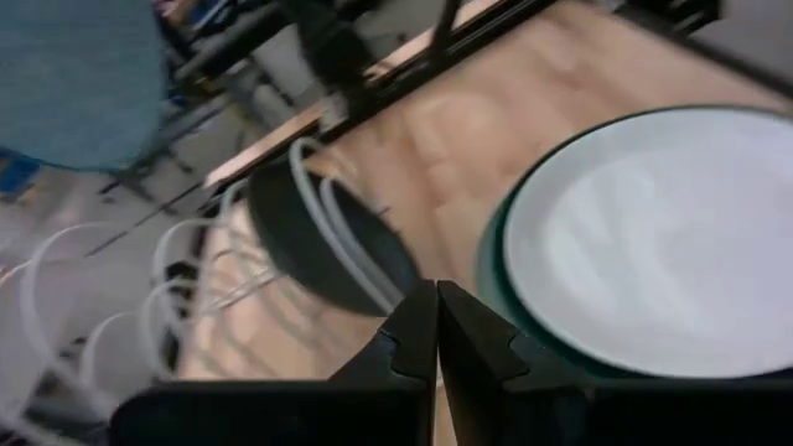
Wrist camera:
the pale plate located at [648, 234] horizontal side vs hand	right
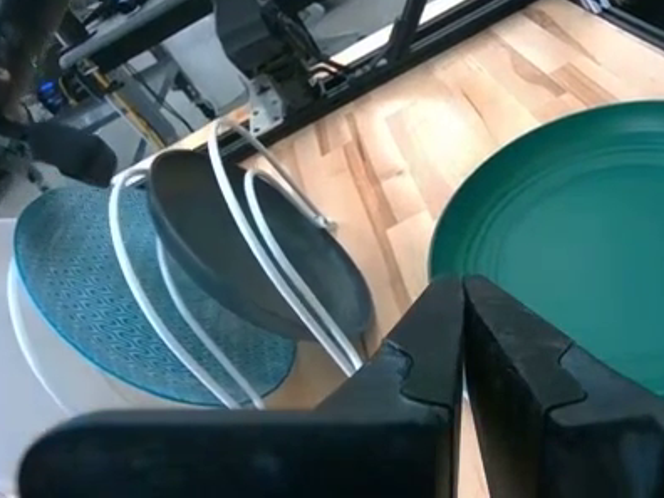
the blue patterned plate located at [66, 260] horizontal side vs hand	left
